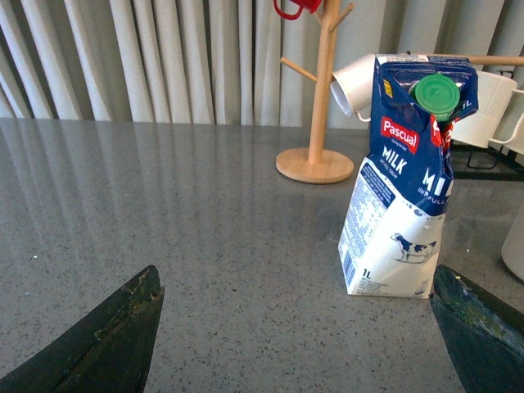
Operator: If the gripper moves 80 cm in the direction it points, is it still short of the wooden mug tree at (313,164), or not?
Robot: No.
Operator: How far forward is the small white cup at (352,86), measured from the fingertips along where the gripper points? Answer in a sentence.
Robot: The gripper's remaining advance to be level with the small white cup at (352,86) is 0.394 m.
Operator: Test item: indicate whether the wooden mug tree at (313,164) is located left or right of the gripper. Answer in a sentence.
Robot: In this image, the wooden mug tree at (313,164) sits on the gripper's right.
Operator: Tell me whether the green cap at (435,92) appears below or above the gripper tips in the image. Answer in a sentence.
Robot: The green cap at (435,92) appears above the gripper tips in the image.
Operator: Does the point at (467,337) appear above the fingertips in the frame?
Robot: No.
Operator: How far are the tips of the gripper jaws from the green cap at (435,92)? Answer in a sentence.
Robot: Measured from the fingertips, the green cap at (435,92) is 0.186 m away.
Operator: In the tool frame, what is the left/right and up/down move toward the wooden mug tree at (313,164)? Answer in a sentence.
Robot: The sideways and vertical offset from the gripper's axis to the wooden mug tree at (313,164) is 0.076 m right and 0.144 m down.
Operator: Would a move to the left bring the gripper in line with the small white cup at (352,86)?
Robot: No.
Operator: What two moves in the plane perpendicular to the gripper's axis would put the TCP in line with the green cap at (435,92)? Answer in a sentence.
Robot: Aligning the claw with the green cap at (435,92) in the gripper frame takes 0.109 m right and 0.024 m up.
